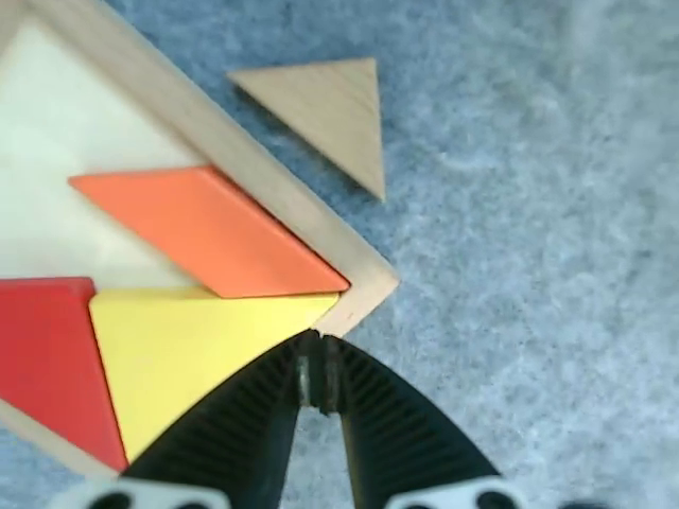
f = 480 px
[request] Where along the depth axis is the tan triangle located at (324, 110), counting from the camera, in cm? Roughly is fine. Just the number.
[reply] 11
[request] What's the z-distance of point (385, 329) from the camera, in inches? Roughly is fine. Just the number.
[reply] 6
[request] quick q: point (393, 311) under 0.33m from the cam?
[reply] Yes.
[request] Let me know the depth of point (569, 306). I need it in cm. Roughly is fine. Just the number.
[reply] 14
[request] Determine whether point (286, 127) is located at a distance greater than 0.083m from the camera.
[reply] Yes.
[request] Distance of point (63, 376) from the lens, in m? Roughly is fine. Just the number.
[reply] 0.14
